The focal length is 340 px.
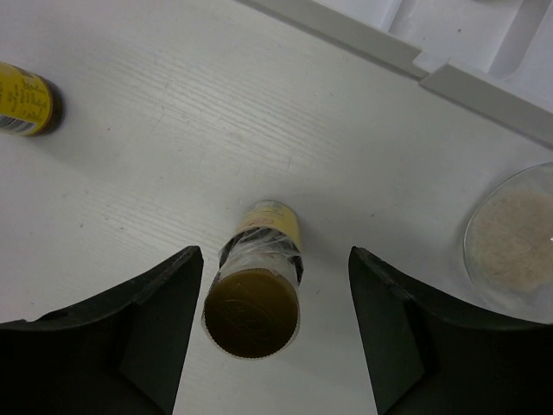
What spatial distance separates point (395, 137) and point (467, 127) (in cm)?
5.1

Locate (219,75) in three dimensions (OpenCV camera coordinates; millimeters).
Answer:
(-38, -92, 238)

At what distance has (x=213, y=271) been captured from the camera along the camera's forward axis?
25.2 cm

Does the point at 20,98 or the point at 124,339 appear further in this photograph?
the point at 20,98

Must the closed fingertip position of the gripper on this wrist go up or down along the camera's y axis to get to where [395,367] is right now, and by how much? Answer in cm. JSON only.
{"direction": "down", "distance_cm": 2.1}

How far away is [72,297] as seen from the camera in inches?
10.09

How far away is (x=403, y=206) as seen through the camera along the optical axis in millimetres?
245

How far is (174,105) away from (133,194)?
70mm

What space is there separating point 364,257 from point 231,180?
0.141m

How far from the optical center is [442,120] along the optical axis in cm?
23.8

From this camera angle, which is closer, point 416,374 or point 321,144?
point 416,374

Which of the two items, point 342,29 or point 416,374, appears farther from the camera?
point 342,29

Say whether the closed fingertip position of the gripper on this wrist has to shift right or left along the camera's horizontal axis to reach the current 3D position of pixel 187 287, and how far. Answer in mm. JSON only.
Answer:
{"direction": "left", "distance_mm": 32}

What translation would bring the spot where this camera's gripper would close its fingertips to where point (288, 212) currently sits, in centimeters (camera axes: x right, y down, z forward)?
(0.9, -1.7, 6.9)

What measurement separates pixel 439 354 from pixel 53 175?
27.2 centimetres

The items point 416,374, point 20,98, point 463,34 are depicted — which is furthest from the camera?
point 463,34

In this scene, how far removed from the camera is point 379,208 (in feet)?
0.804

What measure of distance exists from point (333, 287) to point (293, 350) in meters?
0.058

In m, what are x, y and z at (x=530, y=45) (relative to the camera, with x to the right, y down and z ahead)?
(0.175, -0.110, 0.230)

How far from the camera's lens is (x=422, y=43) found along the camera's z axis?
0.230 metres

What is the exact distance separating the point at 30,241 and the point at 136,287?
0.211 metres

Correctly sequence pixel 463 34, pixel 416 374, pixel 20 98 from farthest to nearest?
pixel 463 34
pixel 20 98
pixel 416 374

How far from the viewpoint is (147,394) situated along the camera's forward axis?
0.090 meters

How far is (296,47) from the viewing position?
0.236m

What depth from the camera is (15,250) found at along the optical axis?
0.832 ft

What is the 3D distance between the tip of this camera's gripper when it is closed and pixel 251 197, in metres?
0.102

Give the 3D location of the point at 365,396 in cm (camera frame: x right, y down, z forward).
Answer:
(7.0, 14.6, 25.9)
